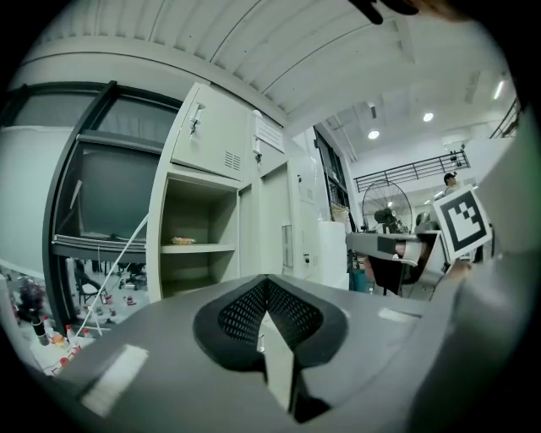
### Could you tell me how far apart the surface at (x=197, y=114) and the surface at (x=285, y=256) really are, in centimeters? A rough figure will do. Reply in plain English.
Close to 55 centimeters.

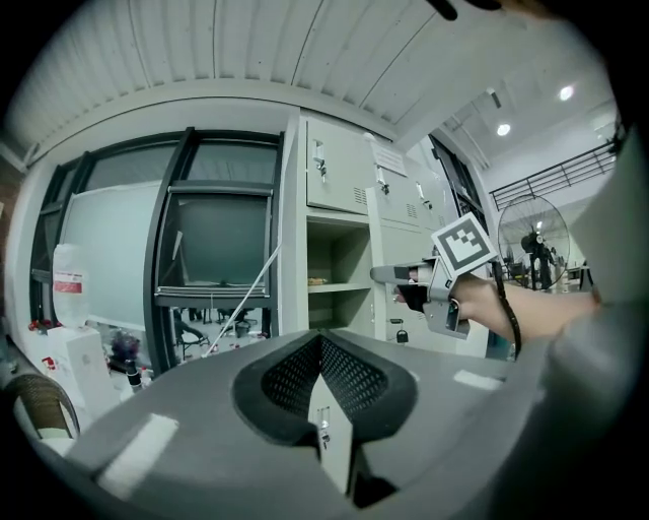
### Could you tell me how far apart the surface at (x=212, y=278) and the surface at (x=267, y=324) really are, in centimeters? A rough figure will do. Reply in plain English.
Close to 55 centimeters.

